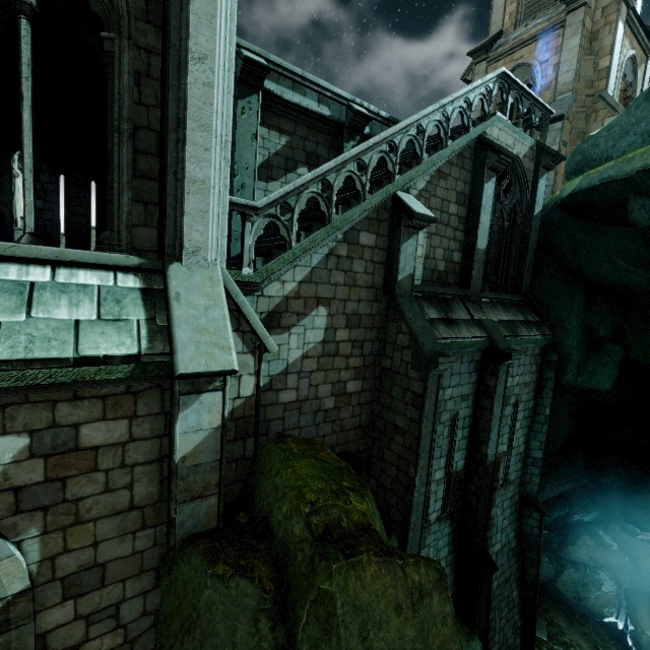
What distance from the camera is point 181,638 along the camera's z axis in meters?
3.92

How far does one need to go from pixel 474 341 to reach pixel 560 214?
584cm

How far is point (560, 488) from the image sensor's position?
52.8 feet

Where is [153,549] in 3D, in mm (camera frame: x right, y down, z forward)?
(-2448, 3218, 4648)

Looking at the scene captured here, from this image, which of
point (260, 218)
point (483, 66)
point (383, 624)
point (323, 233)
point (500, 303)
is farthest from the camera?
point (483, 66)

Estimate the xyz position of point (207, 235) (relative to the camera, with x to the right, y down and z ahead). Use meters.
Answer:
(-1.74, -1.33, 4.82)

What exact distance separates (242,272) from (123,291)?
6.92 feet

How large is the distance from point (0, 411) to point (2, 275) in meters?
1.52

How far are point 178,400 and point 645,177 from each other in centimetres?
1028

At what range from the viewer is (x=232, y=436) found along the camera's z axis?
5.81 meters

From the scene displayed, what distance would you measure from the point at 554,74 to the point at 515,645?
23335 mm

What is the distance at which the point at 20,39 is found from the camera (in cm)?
380

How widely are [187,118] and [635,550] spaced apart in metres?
24.7

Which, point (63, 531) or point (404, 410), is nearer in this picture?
point (63, 531)

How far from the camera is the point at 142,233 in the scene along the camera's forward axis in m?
4.67

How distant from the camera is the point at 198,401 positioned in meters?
4.38

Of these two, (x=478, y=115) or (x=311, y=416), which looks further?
(x=478, y=115)

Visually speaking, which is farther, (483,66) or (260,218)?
(483,66)

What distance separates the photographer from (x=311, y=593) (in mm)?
3701

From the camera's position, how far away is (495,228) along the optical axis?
50.2 ft

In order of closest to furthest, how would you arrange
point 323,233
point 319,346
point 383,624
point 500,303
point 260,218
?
point 383,624, point 260,218, point 323,233, point 319,346, point 500,303

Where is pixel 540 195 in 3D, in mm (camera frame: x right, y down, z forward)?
(7538, -4523, 11352)

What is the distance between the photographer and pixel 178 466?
4.35 metres
